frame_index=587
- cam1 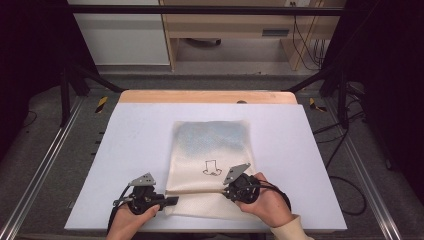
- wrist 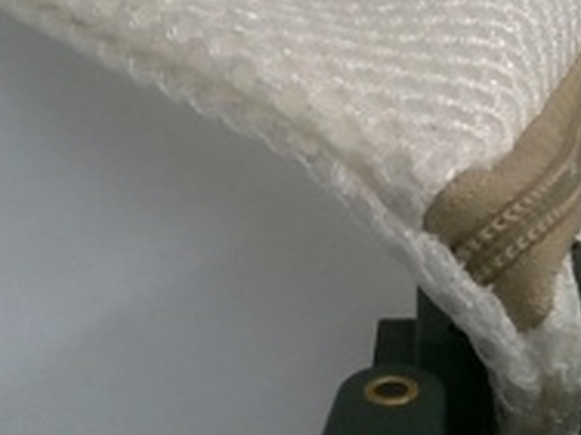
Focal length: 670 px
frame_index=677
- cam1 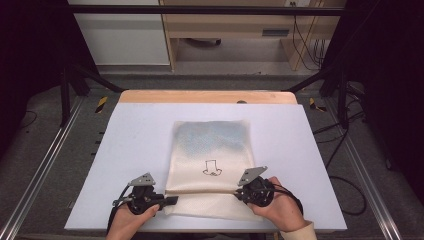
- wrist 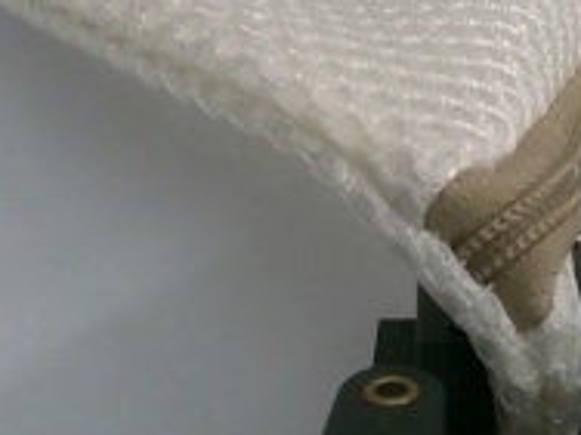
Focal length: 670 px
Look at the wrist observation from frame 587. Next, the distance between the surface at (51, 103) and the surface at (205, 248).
Taking depth into account, the surface at (51, 103) and the surface at (205, 248) are 3.8 cm apart.
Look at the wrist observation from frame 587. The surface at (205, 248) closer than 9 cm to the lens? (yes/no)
no
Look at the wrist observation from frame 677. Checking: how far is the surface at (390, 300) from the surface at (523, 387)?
The surface at (390, 300) and the surface at (523, 387) sit about 4.4 cm from each other.
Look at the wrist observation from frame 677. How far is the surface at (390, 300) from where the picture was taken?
The estimated depth of the surface at (390, 300) from the camera is 11.5 cm.
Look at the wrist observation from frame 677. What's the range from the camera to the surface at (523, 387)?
The surface at (523, 387) is at a depth of 7.2 cm.
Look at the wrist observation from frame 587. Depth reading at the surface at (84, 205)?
The camera sees the surface at (84, 205) at a depth of 12.2 cm.
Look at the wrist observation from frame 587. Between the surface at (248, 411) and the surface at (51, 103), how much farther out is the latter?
Seen from the camera, the surface at (51, 103) lies further off than the surface at (248, 411) by about 2.1 cm.
